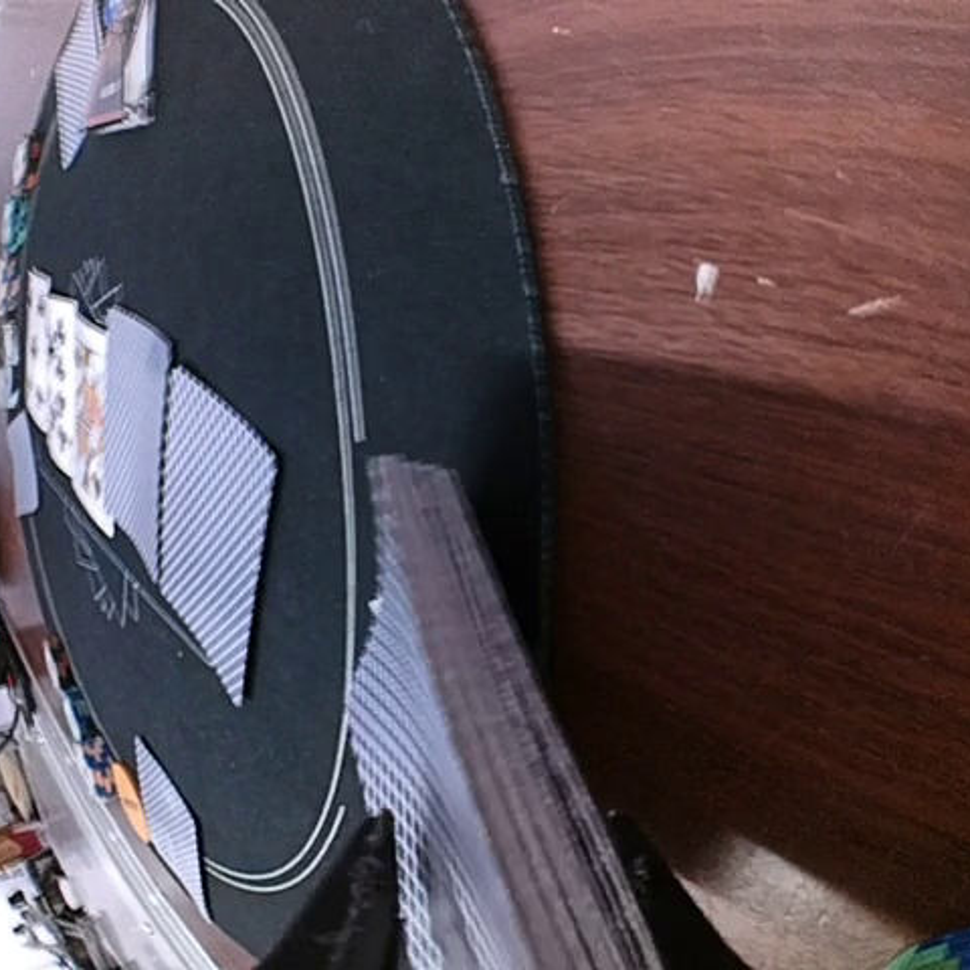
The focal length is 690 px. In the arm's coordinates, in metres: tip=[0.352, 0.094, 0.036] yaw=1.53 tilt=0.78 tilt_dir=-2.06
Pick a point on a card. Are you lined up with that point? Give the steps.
Card: at (93, 342)
Spot straight below the gripper: (594, 780)
Gap right in the image: about -0.229 m
Gap up in the image: about 0.098 m
Image right, in the arm's axes = (cos(yaw), sin(yaw)) = (cos(1.53), sin(1.53)) = (0.041, 0.999)
Image up, in the arm's axes = (-sin(yaw), cos(yaw)) = (-0.999, 0.041)
Move = gap right * image right + gap up * image up = -0.229 * (0.041, 0.999) + 0.098 * (-0.999, 0.041) = (-0.107, -0.225) m
New position = tip + move = (0.352, 0.094) + (-0.107, -0.225) = (0.245, -0.131) m
Distance to move = sqrt((-0.107)^2 + (-0.225)^2) = 0.249 m
Lined up (within 0.02 m)? 0.249 >= 0.02, so no
